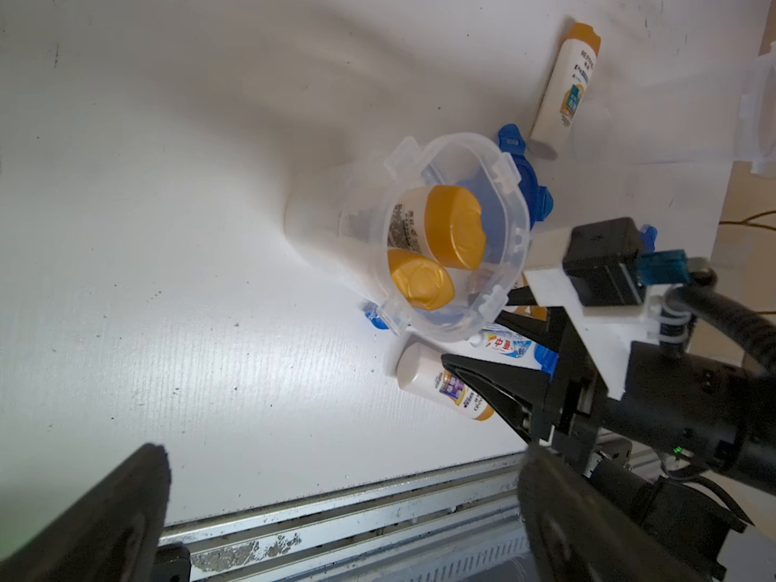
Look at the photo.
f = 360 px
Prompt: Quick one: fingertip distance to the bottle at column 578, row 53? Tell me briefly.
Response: Distance is 0.397 metres.

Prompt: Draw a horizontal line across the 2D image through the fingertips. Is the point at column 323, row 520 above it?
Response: No.

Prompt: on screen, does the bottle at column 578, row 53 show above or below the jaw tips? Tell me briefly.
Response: The bottle at column 578, row 53 appears above the jaw tips in the picture.

